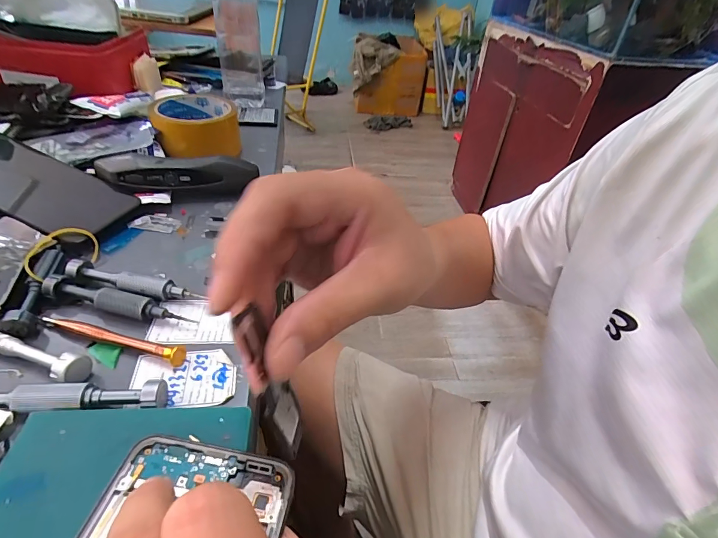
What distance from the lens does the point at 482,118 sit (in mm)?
1654

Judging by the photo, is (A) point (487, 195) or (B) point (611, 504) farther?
(A) point (487, 195)

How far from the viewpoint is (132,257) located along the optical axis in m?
0.312

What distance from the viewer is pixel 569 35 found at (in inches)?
41.39

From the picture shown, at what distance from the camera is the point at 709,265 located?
0.209m

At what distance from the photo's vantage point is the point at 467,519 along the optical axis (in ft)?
1.300

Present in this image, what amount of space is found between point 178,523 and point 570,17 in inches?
53.27

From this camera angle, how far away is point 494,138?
1.730m

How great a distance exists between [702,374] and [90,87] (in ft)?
2.234

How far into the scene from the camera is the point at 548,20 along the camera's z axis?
1.142m

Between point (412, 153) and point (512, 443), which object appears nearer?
point (512, 443)

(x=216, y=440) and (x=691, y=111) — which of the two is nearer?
(x=216, y=440)

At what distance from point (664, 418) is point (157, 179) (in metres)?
0.426

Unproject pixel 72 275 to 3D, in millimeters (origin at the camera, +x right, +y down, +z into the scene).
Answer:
(-204, 5, 275)

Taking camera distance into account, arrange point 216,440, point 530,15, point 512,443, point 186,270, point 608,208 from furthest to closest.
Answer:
point 530,15, point 512,443, point 186,270, point 608,208, point 216,440

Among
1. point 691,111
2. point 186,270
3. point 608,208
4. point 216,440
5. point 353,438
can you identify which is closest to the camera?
point 216,440

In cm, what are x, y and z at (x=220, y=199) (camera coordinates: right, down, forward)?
(-13.8, -6.9, 38.6)

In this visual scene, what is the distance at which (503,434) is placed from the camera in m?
0.440

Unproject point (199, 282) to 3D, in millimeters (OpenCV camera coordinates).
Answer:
(-122, 10, 294)

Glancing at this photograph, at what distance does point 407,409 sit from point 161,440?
0.346 metres

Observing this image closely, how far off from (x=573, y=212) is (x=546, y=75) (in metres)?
1.126

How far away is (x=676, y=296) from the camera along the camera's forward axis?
0.227 metres

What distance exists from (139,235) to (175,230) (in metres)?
0.028
